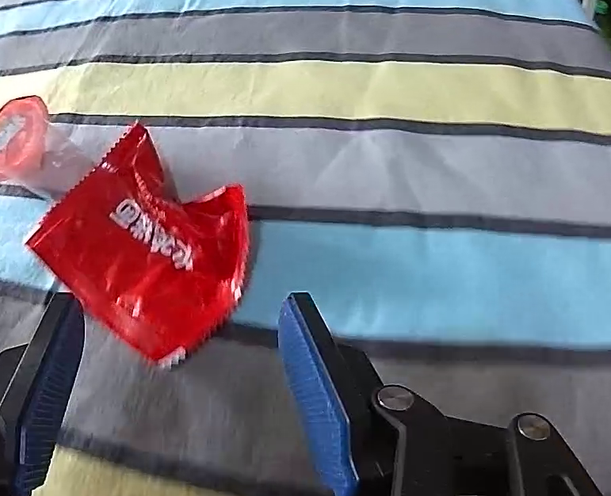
(1) How far off is the table at pixel x=459, y=145 from the spot at pixel x=31, y=149? Use centimetres. Roughly is fine. Answer in JSON.
Solution: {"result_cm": 19}
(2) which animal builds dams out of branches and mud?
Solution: a beaver
(3) Estimate the distance between the camera and the surface at x=21, y=253. Use centimetres. Roughly is fine. Answer in JSON.
Solution: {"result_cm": 19}
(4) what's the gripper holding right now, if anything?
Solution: nothing, it's open and empty
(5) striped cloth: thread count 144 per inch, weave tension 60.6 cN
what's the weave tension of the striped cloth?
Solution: 60.6 cN
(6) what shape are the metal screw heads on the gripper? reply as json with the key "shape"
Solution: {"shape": "round"}
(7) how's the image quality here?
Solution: it's brightly lit but a bit soft and blurry.
